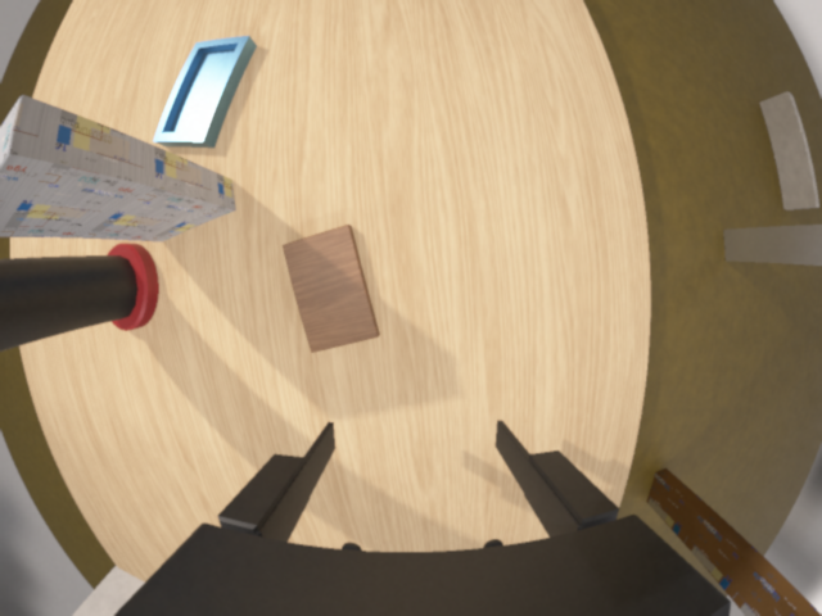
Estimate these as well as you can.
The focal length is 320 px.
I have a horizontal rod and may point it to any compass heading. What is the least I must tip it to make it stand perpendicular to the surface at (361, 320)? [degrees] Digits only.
90
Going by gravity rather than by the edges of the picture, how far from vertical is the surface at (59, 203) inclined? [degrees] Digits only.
0
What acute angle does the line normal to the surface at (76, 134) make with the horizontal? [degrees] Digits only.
0
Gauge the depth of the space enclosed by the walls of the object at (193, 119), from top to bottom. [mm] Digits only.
11
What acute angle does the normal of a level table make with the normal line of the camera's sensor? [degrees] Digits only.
7
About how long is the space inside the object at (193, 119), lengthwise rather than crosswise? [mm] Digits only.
100
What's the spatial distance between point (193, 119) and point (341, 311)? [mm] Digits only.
239
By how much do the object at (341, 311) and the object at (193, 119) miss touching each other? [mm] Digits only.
127
